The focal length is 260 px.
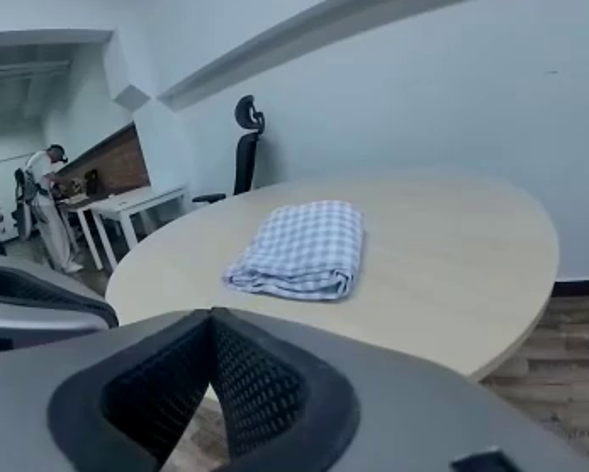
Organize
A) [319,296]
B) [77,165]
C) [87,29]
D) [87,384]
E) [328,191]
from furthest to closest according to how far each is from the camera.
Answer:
[77,165] → [87,29] → [328,191] → [319,296] → [87,384]

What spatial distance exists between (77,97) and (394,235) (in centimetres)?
407.5

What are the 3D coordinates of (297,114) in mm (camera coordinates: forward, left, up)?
(1326, -43, 649)

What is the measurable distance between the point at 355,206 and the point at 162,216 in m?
1.939

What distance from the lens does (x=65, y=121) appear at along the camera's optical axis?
284.4cm

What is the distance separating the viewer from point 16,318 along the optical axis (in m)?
0.068

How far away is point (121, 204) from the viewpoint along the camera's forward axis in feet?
4.495

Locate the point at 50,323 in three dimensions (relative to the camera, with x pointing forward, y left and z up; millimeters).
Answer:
(78, 99, -44)

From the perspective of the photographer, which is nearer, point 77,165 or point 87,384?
point 87,384

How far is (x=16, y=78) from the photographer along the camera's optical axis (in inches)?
77.19

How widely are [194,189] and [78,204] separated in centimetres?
133.8

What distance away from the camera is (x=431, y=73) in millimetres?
977

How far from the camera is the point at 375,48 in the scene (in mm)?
1015

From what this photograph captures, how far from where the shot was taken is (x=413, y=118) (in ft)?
3.607

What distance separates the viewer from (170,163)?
179.7cm

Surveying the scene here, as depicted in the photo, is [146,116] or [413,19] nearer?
[413,19]

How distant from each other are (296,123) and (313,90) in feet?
0.657

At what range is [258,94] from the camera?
1368 mm

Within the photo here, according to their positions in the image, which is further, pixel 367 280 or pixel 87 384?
pixel 367 280

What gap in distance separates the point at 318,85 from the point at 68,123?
412.8 centimetres

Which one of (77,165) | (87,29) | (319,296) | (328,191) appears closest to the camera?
(319,296)

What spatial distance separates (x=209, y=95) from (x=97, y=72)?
184.7 centimetres

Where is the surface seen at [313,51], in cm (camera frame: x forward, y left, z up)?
(113.3, -14.7, 91.0)
